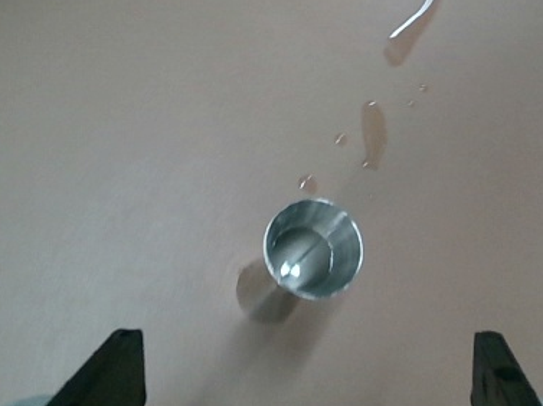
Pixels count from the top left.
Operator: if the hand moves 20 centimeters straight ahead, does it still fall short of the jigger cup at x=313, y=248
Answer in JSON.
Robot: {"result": false}
